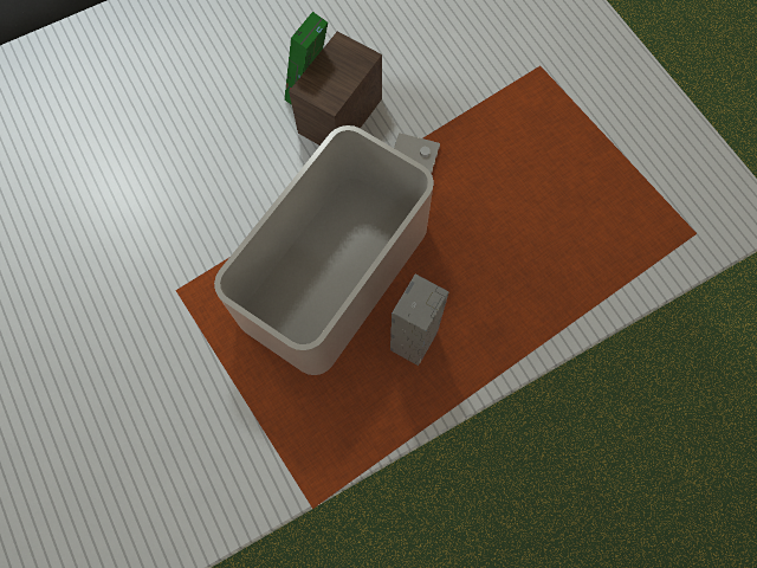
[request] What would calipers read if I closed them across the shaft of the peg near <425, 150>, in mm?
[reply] about 14 mm
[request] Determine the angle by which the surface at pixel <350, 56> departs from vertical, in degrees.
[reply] about 90°
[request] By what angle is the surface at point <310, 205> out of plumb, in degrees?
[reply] about 0°
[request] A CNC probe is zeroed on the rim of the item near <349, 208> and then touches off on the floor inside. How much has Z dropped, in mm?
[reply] about 122 mm
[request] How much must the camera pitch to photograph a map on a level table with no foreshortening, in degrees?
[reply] about 20°
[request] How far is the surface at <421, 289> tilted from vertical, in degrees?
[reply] about 90°
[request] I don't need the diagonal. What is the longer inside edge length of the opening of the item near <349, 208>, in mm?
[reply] about 255 mm
